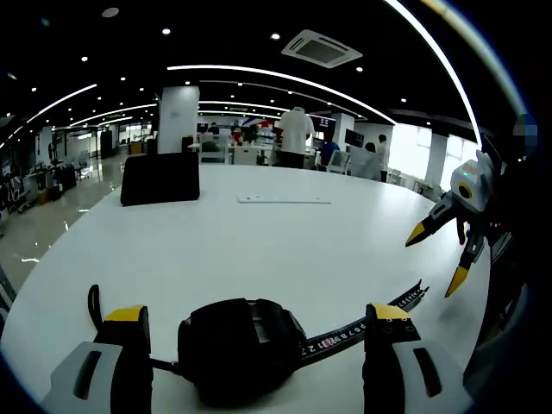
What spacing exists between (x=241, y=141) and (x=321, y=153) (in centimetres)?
171.6

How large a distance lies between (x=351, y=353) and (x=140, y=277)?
0.886 feet

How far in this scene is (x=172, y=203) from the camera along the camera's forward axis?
432 millimetres

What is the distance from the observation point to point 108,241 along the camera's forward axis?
24.3 cm

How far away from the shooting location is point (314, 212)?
470 mm

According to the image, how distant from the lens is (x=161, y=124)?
4.389 meters

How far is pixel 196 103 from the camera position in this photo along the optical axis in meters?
4.553

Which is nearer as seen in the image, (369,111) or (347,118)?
(369,111)

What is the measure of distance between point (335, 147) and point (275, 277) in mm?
3451

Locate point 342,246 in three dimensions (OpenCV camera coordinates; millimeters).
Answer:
(148, 55, 328)

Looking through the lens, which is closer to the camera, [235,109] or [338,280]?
[338,280]

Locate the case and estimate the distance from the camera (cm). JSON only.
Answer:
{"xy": [241, 345], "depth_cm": 6.9}

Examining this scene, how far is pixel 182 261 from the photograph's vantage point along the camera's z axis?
242 mm

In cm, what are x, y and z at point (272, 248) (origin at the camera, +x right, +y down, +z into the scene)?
(1.2, 5.2, 30.1)

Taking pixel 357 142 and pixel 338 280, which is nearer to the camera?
pixel 338 280

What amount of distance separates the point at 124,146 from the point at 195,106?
281.7 cm

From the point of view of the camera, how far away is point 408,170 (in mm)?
4342

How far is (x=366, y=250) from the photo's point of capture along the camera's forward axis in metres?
0.320
